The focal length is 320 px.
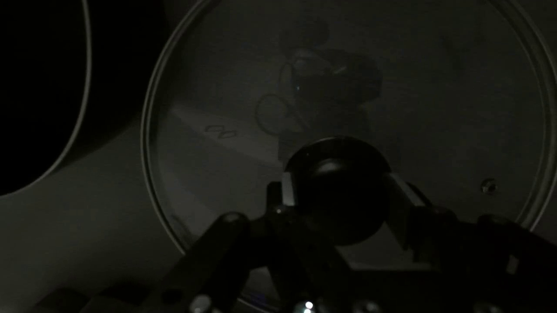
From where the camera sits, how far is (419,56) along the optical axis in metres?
0.226

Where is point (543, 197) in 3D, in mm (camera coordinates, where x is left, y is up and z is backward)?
(-149, -23, -181)

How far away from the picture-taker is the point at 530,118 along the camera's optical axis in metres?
0.230

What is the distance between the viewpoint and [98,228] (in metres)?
0.352

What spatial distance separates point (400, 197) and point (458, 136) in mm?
130

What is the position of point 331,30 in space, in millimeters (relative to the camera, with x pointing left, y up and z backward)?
(-36, 92, -229)

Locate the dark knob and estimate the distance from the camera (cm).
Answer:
(339, 165), 15.8 cm

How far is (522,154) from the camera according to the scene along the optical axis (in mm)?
240

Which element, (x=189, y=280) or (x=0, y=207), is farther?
(x=0, y=207)

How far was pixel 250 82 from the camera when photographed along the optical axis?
25.2cm

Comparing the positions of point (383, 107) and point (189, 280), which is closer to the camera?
point (189, 280)

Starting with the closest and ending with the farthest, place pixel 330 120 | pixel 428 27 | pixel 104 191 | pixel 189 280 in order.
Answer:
pixel 189 280
pixel 428 27
pixel 330 120
pixel 104 191

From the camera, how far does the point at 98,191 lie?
0.331 meters

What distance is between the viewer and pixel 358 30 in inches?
8.90

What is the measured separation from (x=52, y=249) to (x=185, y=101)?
0.278 metres

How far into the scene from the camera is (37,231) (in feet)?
1.218

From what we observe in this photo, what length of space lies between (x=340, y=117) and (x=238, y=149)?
90 millimetres

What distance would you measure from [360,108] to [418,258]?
14.3cm
